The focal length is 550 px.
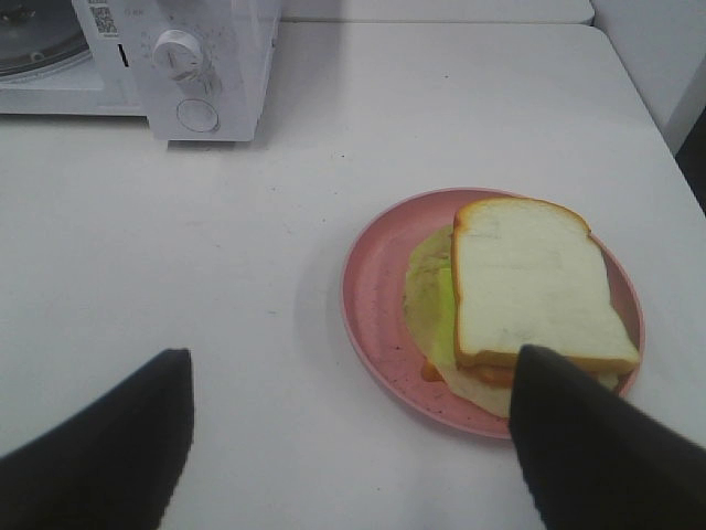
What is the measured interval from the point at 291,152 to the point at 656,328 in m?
0.344

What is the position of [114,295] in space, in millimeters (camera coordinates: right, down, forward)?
(-183, 39, 426)

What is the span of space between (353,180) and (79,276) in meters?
0.243

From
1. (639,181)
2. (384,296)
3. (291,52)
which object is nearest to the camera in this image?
(384,296)

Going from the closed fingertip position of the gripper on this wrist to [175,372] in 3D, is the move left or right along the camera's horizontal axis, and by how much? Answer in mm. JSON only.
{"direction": "left", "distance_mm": 34}

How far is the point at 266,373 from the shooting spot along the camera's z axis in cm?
38.4

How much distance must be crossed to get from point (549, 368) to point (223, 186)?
0.434m

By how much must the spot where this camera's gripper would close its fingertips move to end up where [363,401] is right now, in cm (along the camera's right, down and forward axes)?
(0.7, 7.4, 25.1)

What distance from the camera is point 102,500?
0.078 m

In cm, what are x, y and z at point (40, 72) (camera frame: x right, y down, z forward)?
(-28.9, -15.9, 51.5)

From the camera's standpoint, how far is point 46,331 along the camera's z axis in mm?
404

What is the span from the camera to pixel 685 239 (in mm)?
472

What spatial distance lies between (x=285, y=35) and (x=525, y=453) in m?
0.641

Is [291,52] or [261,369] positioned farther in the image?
[291,52]

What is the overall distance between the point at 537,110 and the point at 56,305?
0.487 m

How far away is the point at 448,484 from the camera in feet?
1.110

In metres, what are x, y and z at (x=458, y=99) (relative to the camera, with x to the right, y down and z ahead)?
(0.114, -0.155, 0.594)

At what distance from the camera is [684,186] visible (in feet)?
1.693

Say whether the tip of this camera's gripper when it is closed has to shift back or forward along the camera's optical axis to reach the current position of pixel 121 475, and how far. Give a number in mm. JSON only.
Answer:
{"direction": "back", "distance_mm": 35}

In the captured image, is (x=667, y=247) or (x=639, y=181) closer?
(x=667, y=247)

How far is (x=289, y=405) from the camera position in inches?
14.53

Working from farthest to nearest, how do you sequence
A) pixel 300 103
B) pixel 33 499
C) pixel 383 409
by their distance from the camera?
pixel 300 103, pixel 383 409, pixel 33 499

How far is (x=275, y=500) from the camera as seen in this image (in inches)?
13.04

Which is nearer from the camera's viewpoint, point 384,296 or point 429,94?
point 384,296

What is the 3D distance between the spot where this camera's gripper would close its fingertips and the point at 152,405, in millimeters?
43

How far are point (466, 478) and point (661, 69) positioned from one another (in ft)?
1.555

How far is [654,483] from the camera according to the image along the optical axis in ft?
0.233
